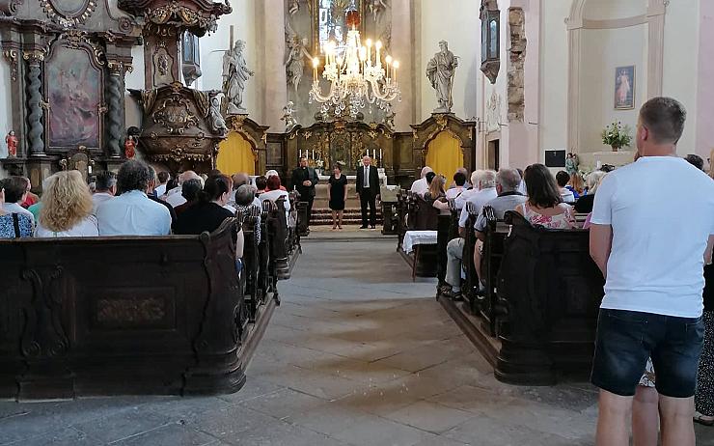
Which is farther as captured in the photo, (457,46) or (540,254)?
(457,46)

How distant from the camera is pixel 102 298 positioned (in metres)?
4.63

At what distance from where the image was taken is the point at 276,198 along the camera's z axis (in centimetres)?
1028

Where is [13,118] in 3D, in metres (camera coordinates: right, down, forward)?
(-5.58, -1.70, 11.38)

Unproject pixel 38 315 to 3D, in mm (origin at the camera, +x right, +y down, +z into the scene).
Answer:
(-2081, 601, 4582)

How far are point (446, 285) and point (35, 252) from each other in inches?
183

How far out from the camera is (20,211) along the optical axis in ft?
17.7

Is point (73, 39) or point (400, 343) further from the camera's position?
point (73, 39)

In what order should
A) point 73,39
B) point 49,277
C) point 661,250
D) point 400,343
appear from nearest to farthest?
point 661,250 < point 49,277 < point 400,343 < point 73,39

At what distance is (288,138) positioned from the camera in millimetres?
22109

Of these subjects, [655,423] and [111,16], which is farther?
[111,16]

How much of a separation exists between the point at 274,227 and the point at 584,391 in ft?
17.5

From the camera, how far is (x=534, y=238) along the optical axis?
15.9 ft

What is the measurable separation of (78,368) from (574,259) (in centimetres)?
343

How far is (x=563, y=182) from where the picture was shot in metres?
8.98

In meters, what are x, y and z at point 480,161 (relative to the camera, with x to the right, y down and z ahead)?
(3.42, -1.70, 19.50)

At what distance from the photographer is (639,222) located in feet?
8.57

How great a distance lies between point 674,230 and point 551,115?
13.2 metres

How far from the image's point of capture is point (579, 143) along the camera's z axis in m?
15.1

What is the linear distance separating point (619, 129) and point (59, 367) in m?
13.0

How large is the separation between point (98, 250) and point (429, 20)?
20054 millimetres

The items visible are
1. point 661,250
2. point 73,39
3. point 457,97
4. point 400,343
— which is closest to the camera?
point 661,250

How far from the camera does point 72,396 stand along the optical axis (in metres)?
4.61
